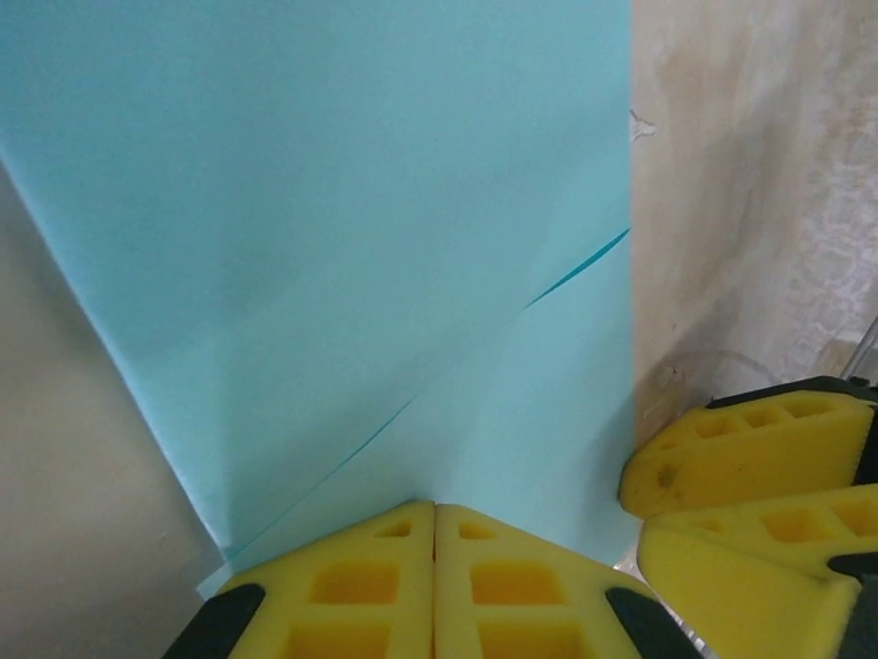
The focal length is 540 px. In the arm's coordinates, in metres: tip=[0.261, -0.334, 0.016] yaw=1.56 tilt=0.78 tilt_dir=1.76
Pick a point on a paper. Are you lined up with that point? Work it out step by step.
Paper: at (297, 205)
Going straight down, the gripper lands at: (428, 526)
Error right in the picture ≈ -0.022 m
Error up in the picture ≈ 0.057 m
Picture right, in the arm's axes = (cos(yaw), sin(yaw)) = (cos(1.56), sin(1.56)) = (0.011, 1.000)
Picture up, in the arm's axes = (-sin(yaw), cos(yaw)) = (-1.000, 0.011)
Move = error right × picture right + error up × picture up = -0.022 × (0.011, 1.000) + 0.057 × (-1.000, 0.011) = (-0.057, -0.021) m
Goal = tip + move = (0.261, -0.334) + (-0.057, -0.021) = (0.204, -0.355) m
Distance to move = √((-0.057)² + (-0.021)²) = 0.061 m
Lined up (within 0.02 m)? 0.061 ≥ 0.02, so no
